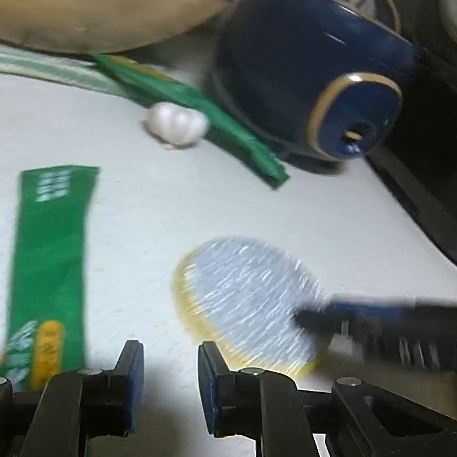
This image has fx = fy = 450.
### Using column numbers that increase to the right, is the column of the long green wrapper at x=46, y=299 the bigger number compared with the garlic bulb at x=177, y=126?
no

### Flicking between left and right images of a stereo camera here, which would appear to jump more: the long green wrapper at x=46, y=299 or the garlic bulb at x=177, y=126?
the long green wrapper

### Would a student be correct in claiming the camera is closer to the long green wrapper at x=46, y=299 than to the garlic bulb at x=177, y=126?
yes

